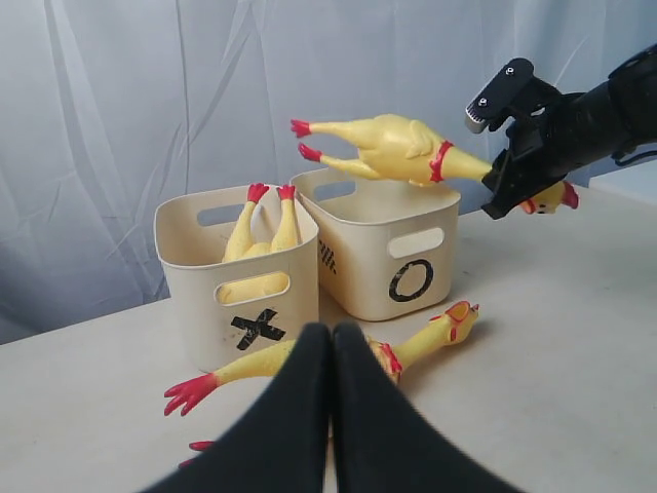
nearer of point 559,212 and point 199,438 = point 199,438
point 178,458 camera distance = 0.47 m
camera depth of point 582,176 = 1.18 m
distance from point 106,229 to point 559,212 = 0.80 m
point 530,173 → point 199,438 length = 0.40 m
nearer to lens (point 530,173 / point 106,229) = point 530,173
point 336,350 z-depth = 0.10 m
